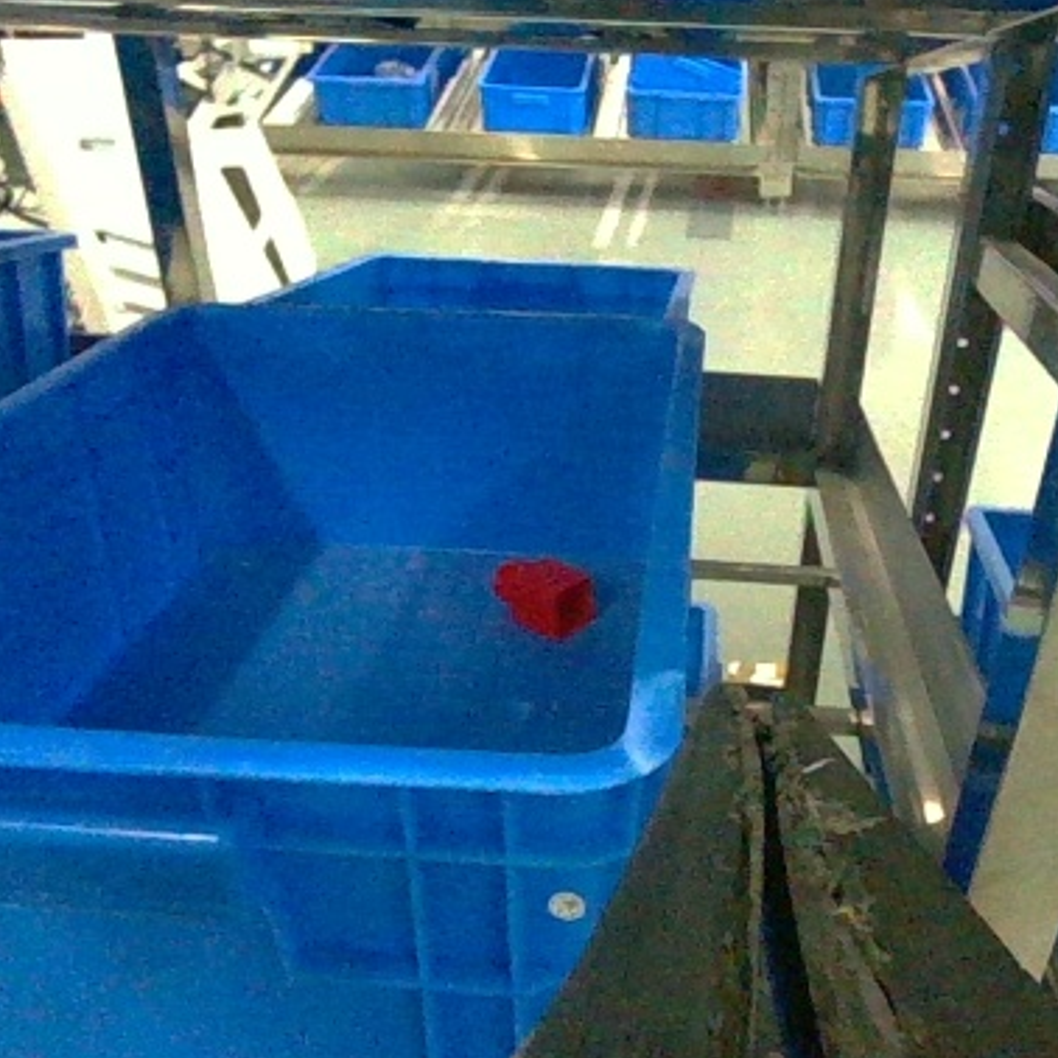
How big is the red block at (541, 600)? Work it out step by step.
True span: about 5.8 cm
Edge pixels: (499, 600), (597, 600)
Apparent span = 597 - 499 = 98 px
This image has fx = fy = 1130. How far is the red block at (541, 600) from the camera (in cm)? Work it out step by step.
Depth = focal length * true span / apparent span = 1130 * 5.8 / 98 = 66.9 cm
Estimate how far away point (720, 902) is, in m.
0.073
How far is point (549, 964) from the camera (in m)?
0.314
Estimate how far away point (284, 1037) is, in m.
0.334
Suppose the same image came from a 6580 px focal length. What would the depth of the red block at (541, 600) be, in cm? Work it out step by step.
Depth = focal length * true span / apparent span = 6580 * 5.8 / 98 = 389.4 cm
